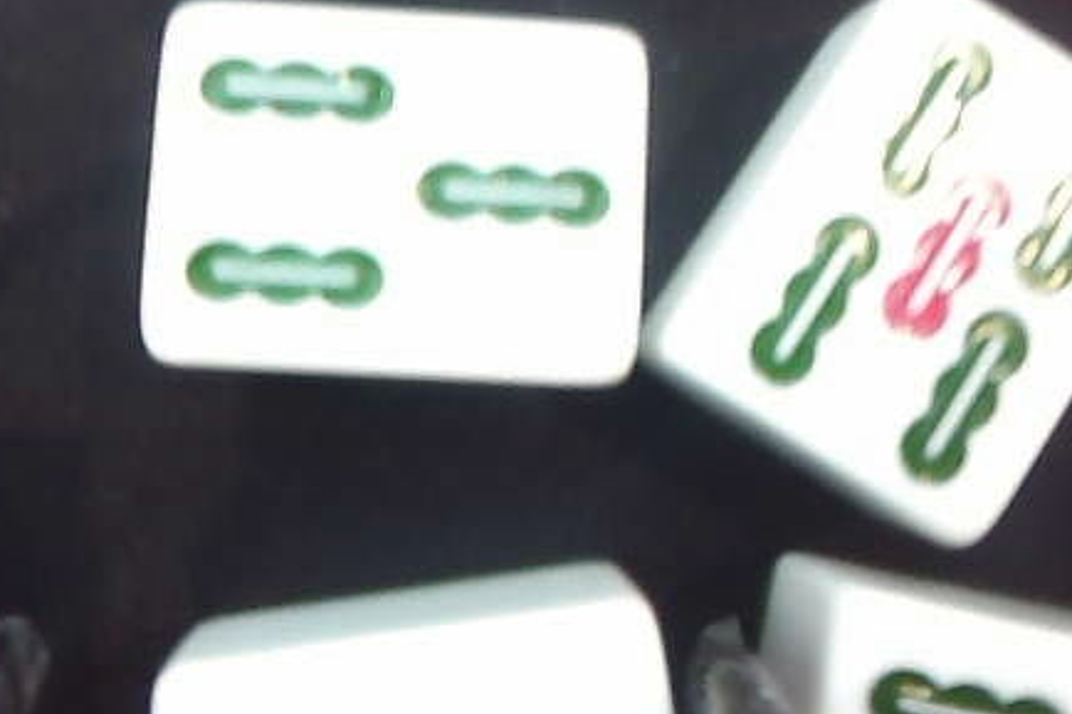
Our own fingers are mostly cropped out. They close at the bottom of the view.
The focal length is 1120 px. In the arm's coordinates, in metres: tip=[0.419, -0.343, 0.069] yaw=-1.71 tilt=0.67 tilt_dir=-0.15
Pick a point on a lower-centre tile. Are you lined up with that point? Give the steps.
Lower-centre tile: pixel (416, 700)
Going straight down, the gripper lands at: (351, 680)
Error right in the picture ≈ 0.005 m
Error up in the picture ≈ -0.002 m
Picture right, in the arm's axes = (cos(yaw), sin(yaw)) = (cos(-1.71), sin(-1.71)) = (-0.139, -0.990)
Picture up, in the arm's axes = (-sin(yaw), cos(yaw)) = (0.990, -0.139)
Move = error right × picture right + error up × picture up = 0.005 × (-0.139, -0.990) + (-0.002) × (0.990, -0.139) = (-0.003, -0.005) m
Goal = tip + move = (0.419, -0.343) + (-0.003, -0.005) = (0.416, -0.348) m
Distance to move = √((-0.003)² + (-0.005)²) = 0.006 m
Lined up (within 0.02 m)? 0.006 < 0.02, so yes
